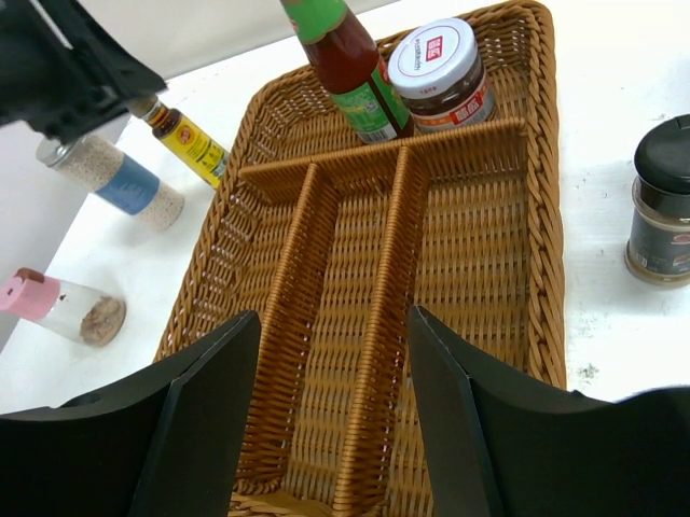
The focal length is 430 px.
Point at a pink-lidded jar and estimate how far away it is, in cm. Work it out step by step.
Location: (65, 307)
Edges: (54, 332), (69, 281)
Apparent size = √((69 − 54)² + (332 − 281)²) = 53 px
Physical size ≈ 5.8 cm
Distance = focal length × physical size ÷ apparent size = 430 × 5.8 ÷ 53 = 47.1 cm
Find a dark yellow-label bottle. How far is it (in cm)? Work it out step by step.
Location: (191, 141)
Edges: (170, 150), (193, 123)
Apparent size = √((193 − 170)² + (150 − 123)²) = 35 px
Physical size ≈ 3.7 cm
Distance = focal length × physical size ÷ apparent size = 430 × 3.7 ÷ 35 = 45.5 cm
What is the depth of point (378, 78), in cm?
33.1
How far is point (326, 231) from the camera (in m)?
0.371
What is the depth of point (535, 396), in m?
0.070
